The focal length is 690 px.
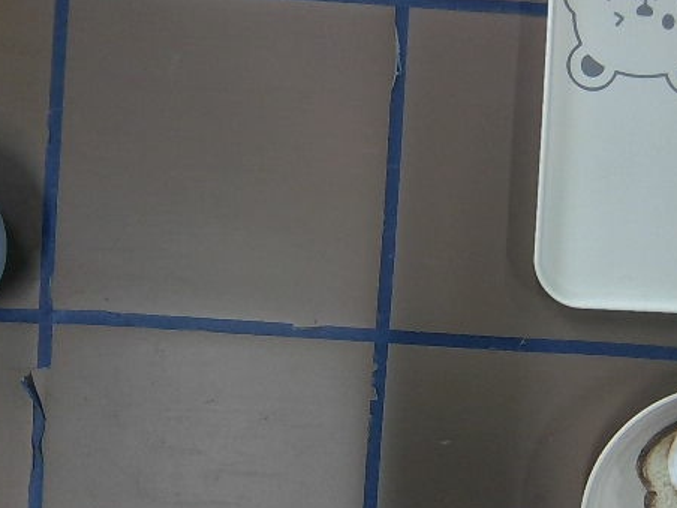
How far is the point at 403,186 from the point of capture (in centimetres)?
49.6

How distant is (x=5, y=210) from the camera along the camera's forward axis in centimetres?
50.6

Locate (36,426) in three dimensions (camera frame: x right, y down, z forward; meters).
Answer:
(-0.216, 0.124, 0.501)

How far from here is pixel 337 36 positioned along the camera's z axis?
1.640 ft

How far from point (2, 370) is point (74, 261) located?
0.308 ft

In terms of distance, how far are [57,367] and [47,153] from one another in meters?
0.153

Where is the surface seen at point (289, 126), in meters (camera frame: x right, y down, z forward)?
(-0.034, -0.090, 0.500)

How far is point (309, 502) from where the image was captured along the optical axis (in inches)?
19.43

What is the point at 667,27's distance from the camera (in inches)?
19.31

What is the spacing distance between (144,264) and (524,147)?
0.932ft

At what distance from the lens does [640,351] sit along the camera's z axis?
48.9 centimetres

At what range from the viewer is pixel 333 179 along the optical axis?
0.498 m

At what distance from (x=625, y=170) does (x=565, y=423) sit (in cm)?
18.7

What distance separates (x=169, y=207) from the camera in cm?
50.1

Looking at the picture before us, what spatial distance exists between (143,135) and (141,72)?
0.044 meters

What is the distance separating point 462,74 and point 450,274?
143 millimetres

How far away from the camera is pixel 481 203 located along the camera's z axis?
49.4 centimetres

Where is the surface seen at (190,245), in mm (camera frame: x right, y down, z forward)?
(-105, -6, 500)
